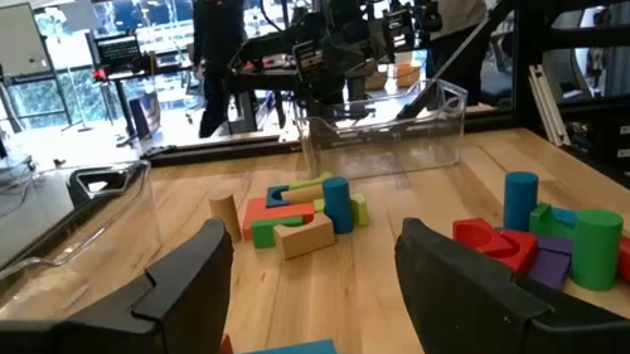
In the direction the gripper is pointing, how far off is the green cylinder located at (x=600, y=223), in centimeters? About 17.1 cm
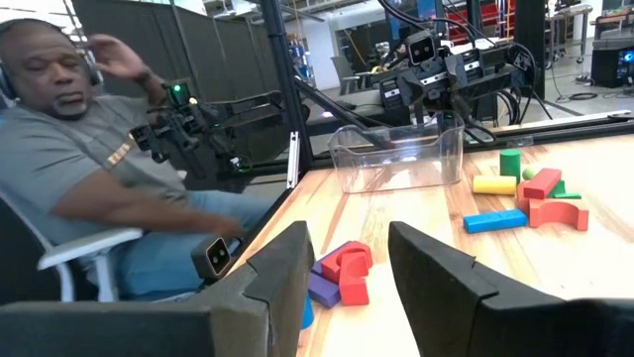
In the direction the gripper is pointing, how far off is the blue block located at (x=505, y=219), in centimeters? About 29.0 cm
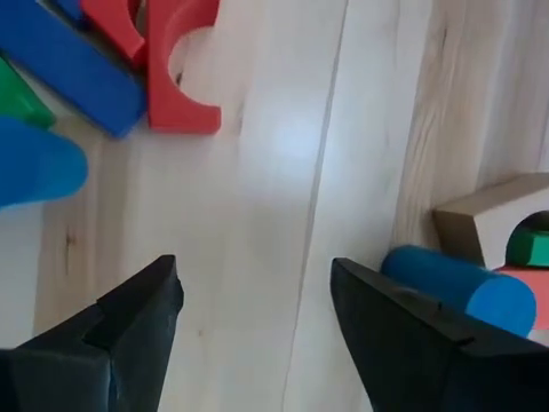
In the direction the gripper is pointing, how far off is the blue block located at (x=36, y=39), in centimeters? About 7.4 cm
